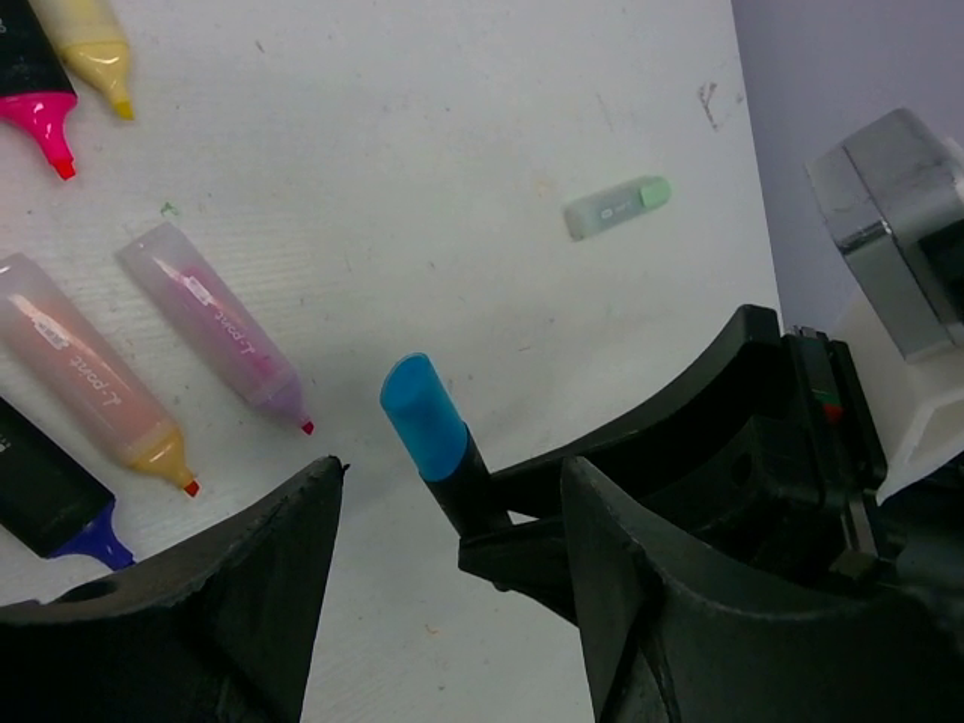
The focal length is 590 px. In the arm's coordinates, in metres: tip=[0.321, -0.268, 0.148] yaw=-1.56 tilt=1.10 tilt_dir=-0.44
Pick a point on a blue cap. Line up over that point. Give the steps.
Blue cap: pixel (419, 410)
Going straight down, the gripper lands at: (259, 443)
Offset right in the image ≈ 0.007 m
Offset up in the image ≈ 0.013 m
Image right, in the arm's axes = (cos(yaw), sin(yaw)) = (cos(-1.56), sin(-1.56)) = (0.011, -1.000)
Image up, in the arm's axes = (-sin(yaw), cos(yaw)) = (1.000, 0.011)
Move = offset right × image right + offset up × image up = 0.007 × (0.011, -1.000) + 0.013 × (1.000, 0.011) = (0.013, -0.007) m
New position = tip + move = (0.321, -0.268) + (0.013, -0.007) = (0.334, -0.275) m
Length of the move = √(0.013² + (-0.007)²) = 0.015 m
Lined up to begin with (within 0.02 m)? 0.015 < 0.02, so yes
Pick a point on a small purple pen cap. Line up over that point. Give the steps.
Small purple pen cap: pixel (95, 541)
Going straight down, the gripper lands at: (259, 443)
Offset right in the image ≈ -0.060 m
Offset up in the image ≈ -0.032 m
Image right, in the arm's axes = (cos(yaw), sin(yaw)) = (cos(-1.56), sin(-1.56)) = (0.011, -1.000)
Image up, in the arm's axes = (-sin(yaw), cos(yaw)) = (1.000, 0.011)
Move = offset right × image right + offset up × image up = -0.060 × (0.011, -1.000) + (-0.032) × (1.000, 0.011) = (-0.033, 0.060) m
New position = tip + move = (0.321, -0.268) + (-0.033, 0.060) = (0.288, -0.208) m
Length of the move = √((-0.033)² + 0.060²) = 0.068 m
Lined up to begin with (within 0.02 m)? 0.068 ≥ 0.02, so no
